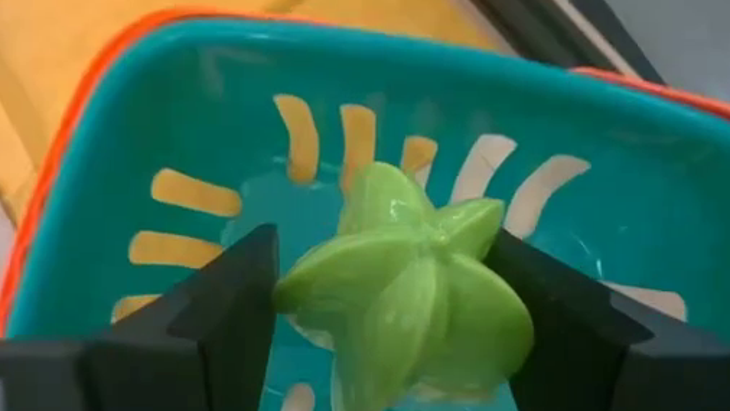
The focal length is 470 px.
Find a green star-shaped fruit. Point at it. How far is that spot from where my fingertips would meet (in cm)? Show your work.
Where the fingertips would meet: at (380, 261), depth: about 10.9 cm
Green star-shaped fruit: at (403, 292), depth: about 8.0 cm
Ahead = object depth - fingertip depth = 8.0 - 10.9 = -2.9 cm
Right of the fingertips: about 0.1 cm
Down from the fingertips: about 0.0 cm
Total distance = sqrt(ahead^2 + right^2 + down^2) = sqrt((-2.9)^2 + 0.1^2 + 0.0^2) = 2.9 cm
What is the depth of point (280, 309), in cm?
9.5
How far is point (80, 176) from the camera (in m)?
0.151
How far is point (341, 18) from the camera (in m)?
0.245
